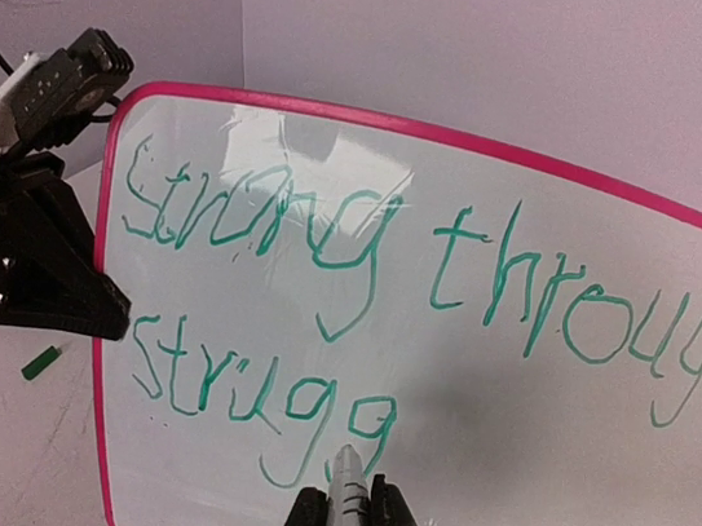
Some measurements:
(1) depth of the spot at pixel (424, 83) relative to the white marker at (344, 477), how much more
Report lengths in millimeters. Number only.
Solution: 463
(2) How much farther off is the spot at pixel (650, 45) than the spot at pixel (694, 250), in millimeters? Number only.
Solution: 213
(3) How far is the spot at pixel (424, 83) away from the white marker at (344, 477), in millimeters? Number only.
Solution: 558
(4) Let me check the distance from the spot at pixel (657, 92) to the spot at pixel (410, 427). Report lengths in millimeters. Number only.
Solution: 437
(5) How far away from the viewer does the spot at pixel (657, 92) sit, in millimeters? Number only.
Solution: 372
